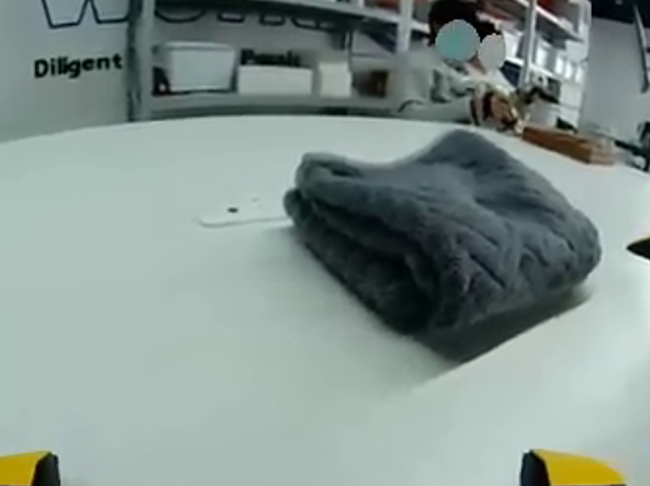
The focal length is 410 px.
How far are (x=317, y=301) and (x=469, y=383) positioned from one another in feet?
0.311

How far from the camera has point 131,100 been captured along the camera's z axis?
7.123 feet

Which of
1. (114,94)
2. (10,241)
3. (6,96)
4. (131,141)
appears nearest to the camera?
(10,241)

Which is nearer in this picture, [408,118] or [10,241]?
[10,241]

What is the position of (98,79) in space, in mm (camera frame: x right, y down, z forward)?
(-1282, -986, 2020)

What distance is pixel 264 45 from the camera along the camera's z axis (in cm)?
251.8

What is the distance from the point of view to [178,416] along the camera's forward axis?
0.463ft

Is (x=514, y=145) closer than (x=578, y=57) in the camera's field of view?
Yes

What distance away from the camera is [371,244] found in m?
0.212

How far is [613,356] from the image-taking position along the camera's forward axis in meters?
0.203

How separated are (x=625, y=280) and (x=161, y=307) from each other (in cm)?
38.3

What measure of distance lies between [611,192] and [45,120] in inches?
101.00

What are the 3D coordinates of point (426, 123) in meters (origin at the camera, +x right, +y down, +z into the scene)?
(0.293, -0.342, 1.134)

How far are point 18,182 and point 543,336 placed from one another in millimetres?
540

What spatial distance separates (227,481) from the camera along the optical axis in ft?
0.389

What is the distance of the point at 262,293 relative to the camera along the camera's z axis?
9.05 inches

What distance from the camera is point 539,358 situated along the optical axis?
19.9 centimetres

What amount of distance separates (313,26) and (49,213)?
9.120 ft

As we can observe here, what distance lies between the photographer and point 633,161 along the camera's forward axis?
1.781 m

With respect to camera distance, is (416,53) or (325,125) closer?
(325,125)

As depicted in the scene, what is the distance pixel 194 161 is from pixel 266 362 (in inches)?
14.94

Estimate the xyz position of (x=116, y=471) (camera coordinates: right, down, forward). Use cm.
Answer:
(-7.0, 7.7, 11.3)

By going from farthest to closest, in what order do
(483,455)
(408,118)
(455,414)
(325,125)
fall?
1. (408,118)
2. (325,125)
3. (455,414)
4. (483,455)
